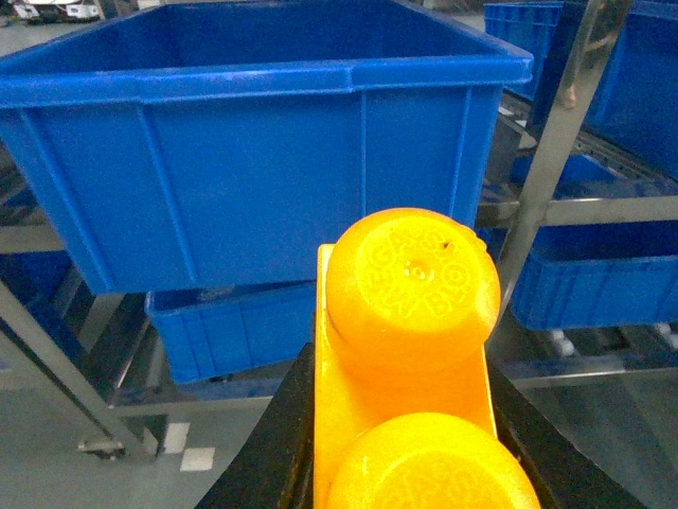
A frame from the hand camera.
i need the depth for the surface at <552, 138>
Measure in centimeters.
About 43.8 centimeters from the camera.
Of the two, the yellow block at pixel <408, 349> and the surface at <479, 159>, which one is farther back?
The surface at <479, 159> is deeper.
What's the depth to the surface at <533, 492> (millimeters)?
The surface at <533, 492> sits about 63 millimeters away.
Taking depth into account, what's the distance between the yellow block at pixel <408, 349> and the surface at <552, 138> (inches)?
Estimated: 17.7 inches.
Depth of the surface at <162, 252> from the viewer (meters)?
It's 0.336 meters away.
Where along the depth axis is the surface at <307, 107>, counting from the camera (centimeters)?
Close to 26.9 centimeters.
